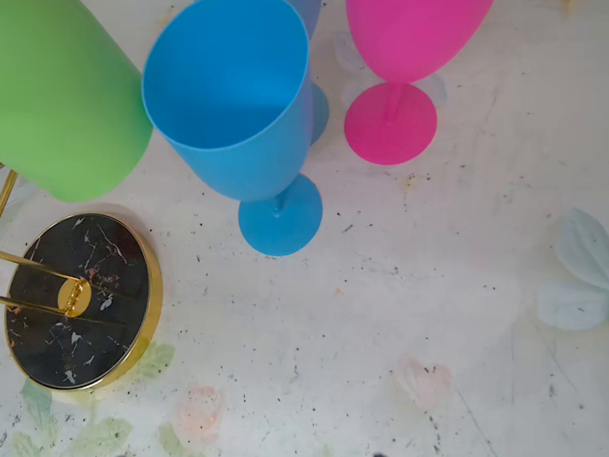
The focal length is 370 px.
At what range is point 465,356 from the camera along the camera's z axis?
28.0 centimetres

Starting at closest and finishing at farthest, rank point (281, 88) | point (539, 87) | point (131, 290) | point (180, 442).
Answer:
point (281, 88) < point (180, 442) < point (131, 290) < point (539, 87)

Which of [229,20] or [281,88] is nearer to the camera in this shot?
[229,20]

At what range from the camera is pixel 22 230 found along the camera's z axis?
357 mm

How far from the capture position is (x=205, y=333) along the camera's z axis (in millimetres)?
302

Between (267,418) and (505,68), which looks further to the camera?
(505,68)

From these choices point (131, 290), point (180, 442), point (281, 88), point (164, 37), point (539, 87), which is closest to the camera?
point (164, 37)

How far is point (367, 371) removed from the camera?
11.08 inches

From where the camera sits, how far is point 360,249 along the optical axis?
31.2 cm

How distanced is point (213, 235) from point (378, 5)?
0.678 ft

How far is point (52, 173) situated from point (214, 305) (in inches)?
6.79

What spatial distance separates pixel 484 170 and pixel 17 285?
1.391ft

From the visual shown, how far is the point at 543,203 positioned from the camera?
1.018 feet

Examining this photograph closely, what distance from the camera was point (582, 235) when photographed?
0.300 metres

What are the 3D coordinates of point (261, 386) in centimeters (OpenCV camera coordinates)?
(-3.6, 12.0, 28.4)

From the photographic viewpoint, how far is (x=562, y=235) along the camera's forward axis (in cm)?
30.1

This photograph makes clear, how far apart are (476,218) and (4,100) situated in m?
0.307

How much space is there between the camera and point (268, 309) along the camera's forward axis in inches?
11.95

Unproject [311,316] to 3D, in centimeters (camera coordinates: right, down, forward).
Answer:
(0.4, 6.8, 29.8)

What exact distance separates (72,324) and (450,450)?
12.37 inches

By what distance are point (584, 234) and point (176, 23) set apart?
0.304 m

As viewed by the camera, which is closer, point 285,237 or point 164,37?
point 164,37

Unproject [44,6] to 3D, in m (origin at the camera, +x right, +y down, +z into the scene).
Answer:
(-0.100, -0.079, 0.136)
